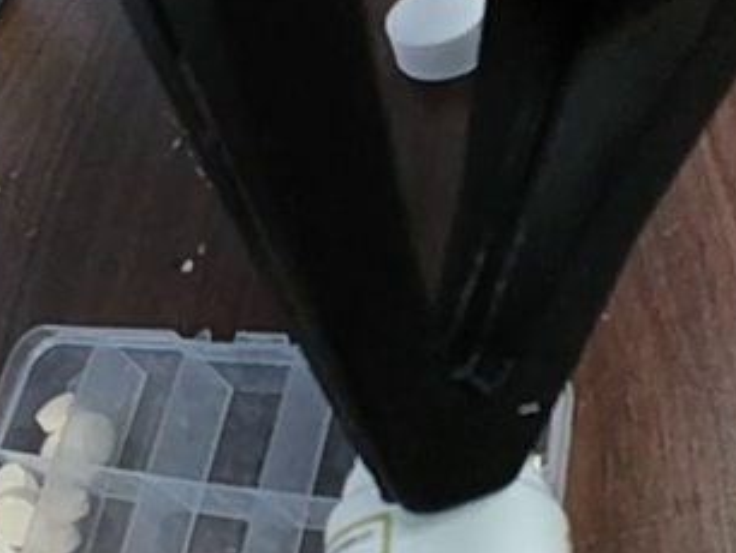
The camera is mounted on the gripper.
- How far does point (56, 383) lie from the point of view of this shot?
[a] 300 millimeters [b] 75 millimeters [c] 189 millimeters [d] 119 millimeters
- c
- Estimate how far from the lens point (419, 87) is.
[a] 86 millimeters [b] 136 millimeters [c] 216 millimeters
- c
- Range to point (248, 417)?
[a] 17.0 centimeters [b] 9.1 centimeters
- a
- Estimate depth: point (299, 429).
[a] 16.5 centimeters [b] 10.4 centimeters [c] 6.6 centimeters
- a
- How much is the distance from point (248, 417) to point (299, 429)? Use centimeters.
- 1.3 centimeters
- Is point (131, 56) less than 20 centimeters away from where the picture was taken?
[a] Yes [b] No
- b
